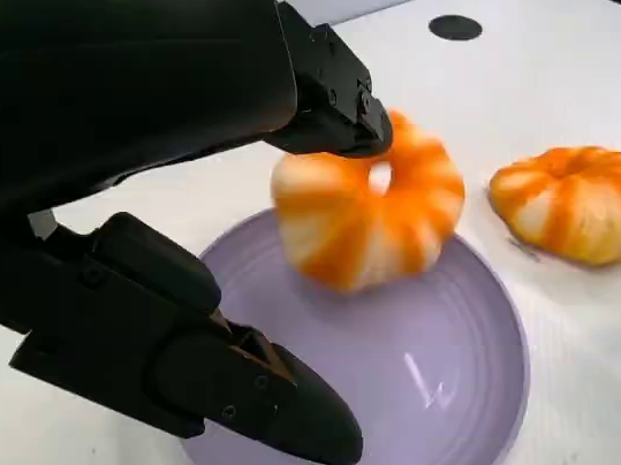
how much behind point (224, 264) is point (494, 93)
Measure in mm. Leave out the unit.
132
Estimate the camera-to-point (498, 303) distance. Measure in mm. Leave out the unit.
265
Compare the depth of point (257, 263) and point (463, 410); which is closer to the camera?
point (463, 410)
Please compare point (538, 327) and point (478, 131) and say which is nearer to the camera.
point (538, 327)
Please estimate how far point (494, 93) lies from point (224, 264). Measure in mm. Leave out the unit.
303
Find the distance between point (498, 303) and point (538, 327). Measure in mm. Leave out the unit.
36
